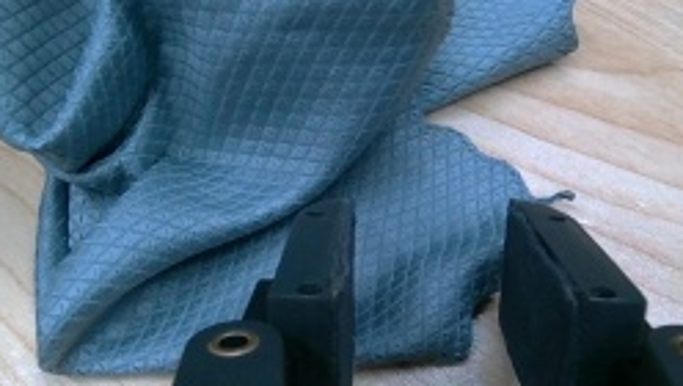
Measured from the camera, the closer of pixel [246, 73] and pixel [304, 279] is pixel [304, 279].
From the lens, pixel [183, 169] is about 11.0 cm away.
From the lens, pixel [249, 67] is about 10.6 cm away.
